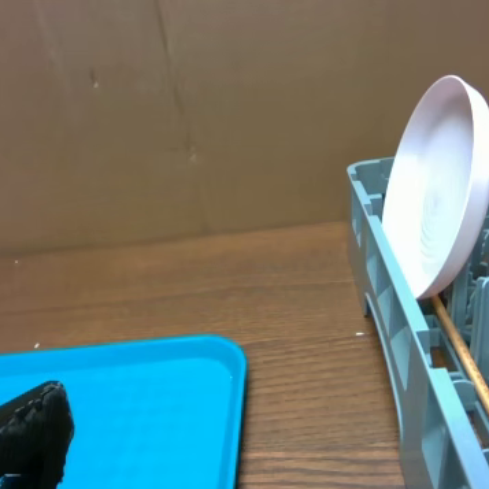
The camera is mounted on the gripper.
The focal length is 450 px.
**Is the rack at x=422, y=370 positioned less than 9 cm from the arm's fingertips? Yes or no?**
No

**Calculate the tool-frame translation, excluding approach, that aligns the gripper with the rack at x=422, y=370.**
7.0 cm right, 7.7 cm down

